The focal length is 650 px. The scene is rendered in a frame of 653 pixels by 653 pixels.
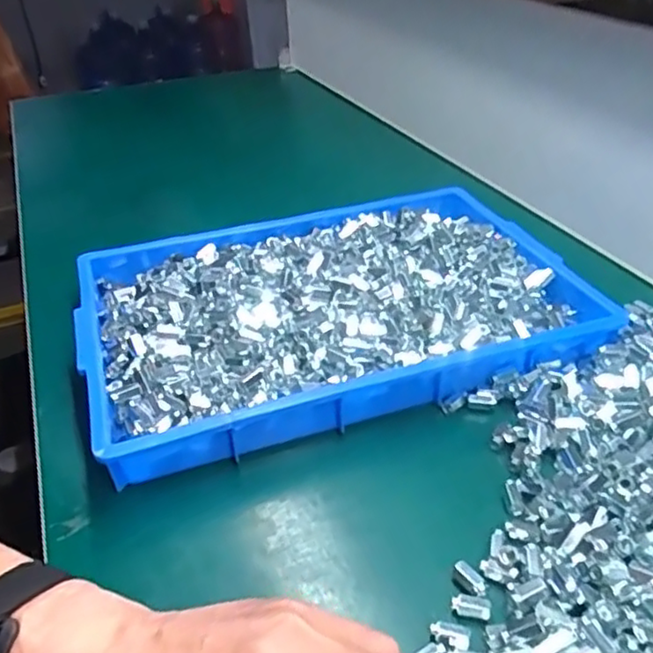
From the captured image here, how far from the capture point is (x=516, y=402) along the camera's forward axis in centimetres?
49.9

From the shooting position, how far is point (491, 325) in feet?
1.78

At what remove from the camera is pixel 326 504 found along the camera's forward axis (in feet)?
1.44

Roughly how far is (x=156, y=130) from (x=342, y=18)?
1.464 feet

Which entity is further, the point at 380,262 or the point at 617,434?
the point at 380,262

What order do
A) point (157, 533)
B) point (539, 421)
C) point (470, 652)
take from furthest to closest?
point (539, 421) → point (157, 533) → point (470, 652)

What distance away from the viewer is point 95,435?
1.413 feet

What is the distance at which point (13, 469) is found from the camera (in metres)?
0.63

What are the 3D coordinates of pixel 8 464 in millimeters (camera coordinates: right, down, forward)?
(-312, 135, 633)

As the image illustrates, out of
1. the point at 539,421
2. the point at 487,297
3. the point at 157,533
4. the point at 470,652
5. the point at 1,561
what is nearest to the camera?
the point at 1,561

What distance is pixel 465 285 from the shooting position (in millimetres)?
582

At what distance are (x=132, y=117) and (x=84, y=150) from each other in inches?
4.56

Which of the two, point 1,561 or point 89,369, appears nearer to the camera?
point 1,561

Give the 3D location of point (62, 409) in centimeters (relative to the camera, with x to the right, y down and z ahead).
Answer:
(-21.2, 6.7, 51.9)

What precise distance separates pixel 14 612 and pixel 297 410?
223mm

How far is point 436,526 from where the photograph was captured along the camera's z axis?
418 mm

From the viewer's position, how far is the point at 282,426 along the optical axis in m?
0.47

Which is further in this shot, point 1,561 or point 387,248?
point 387,248

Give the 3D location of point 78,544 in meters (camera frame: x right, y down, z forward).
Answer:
(-0.160, 0.141, 0.418)

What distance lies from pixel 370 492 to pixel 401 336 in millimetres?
135

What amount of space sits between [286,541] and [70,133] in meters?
1.09

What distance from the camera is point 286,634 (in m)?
0.26

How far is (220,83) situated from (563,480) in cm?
117.8
